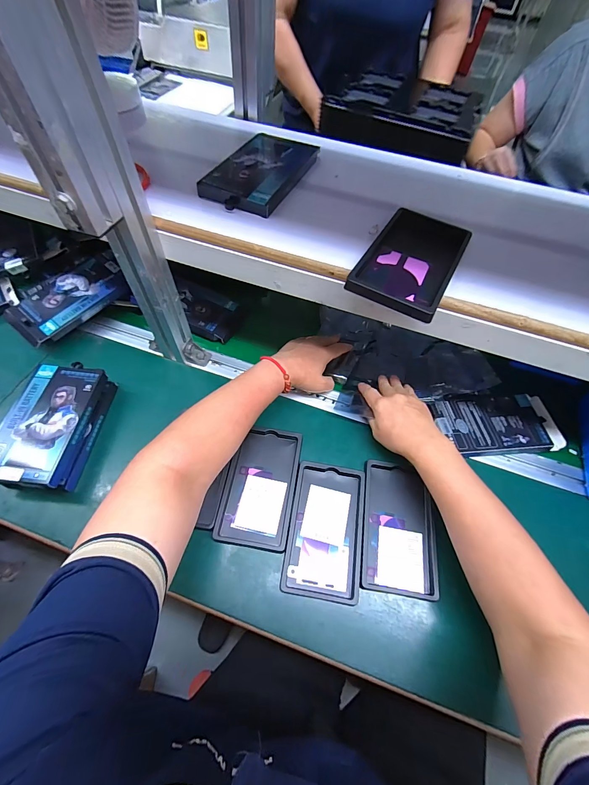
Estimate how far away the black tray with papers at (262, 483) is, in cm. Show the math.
Edge pixels: (269, 429), (248, 547)
Actual size ≈ 16.5 cm
Size in pixels = √((269 − 248)² + (547 − 429)²) = 120 px
Focal length ≈ 320 px
Distance from the camera = focal length × actual size ÷ size in pixels = 320 × 16.5 ÷ 120 = 44.0 cm
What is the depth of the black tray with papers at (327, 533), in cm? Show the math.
Edge pixels: (339, 468), (317, 598)
Actual size ≈ 17.2 cm
Size in pixels = √((339 − 317)² + (598 − 468)²) = 132 px
Distance from the camera = focal length × actual size ÷ size in pixels = 320 × 17.2 ÷ 132 = 41.7 cm
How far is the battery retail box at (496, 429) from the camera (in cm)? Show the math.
Edge pixels: (425, 400), (565, 444)
Actual size ≈ 22.7 cm
Size in pixels = √((565 − 425)² + (444 − 400)²) = 147 px
Distance from the camera = focal length × actual size ÷ size in pixels = 320 × 22.7 ÷ 147 = 49.4 cm
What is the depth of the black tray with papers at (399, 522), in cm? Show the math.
Edge pixels: (405, 467), (399, 595)
Actual size ≈ 16.9 cm
Size in pixels = √((405 − 399)² + (595 − 467)²) = 128 px
Distance from the camera = focal length × actual size ÷ size in pixels = 320 × 16.9 ÷ 128 = 42.2 cm
